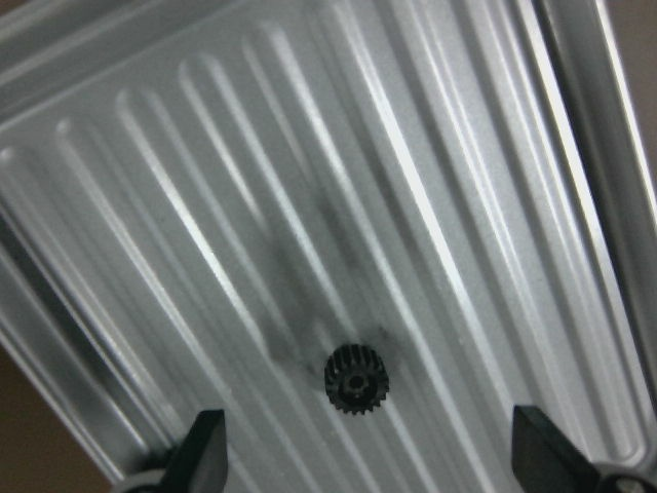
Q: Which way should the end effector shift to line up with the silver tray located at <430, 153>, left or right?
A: That's right.
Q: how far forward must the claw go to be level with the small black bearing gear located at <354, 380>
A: 7 mm or so.
